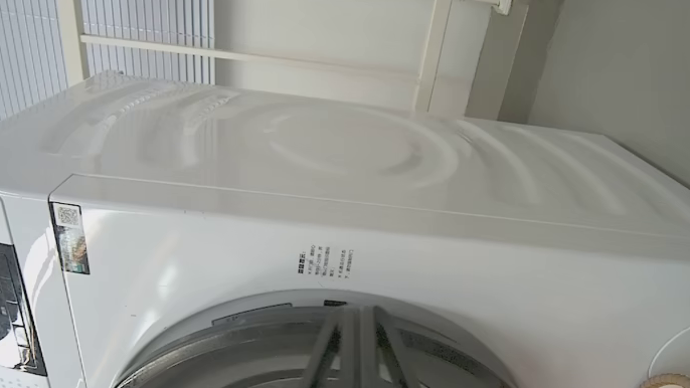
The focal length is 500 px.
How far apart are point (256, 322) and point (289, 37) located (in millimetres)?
1083

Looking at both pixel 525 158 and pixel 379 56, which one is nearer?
pixel 525 158

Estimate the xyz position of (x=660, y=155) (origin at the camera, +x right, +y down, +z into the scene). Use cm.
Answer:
(47.7, -5.8, 75.9)

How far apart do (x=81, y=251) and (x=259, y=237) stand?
157 mm

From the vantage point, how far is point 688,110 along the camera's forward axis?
722 mm

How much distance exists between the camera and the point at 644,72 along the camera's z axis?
841 millimetres

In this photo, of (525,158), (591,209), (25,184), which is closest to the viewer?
(25,184)

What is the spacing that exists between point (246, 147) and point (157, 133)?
0.353 ft

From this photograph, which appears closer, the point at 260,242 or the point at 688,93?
the point at 260,242

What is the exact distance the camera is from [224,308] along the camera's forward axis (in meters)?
0.450

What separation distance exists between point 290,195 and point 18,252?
24.7 cm

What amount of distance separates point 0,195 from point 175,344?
0.629 ft

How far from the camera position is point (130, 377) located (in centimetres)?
43.7

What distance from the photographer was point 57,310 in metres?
0.449

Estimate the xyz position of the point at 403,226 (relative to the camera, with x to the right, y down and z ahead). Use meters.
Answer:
(0.052, 0.030, 0.444)

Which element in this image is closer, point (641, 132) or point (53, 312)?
point (53, 312)

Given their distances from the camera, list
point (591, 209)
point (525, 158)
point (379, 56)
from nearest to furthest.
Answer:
point (591, 209), point (525, 158), point (379, 56)

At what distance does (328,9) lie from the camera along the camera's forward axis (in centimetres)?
135.5

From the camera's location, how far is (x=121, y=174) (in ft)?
1.547

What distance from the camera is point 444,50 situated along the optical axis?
1.415 metres

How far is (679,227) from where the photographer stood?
530mm

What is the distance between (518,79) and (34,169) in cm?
107.4

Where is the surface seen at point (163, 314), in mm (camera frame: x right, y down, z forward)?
(-174, 114, 452)
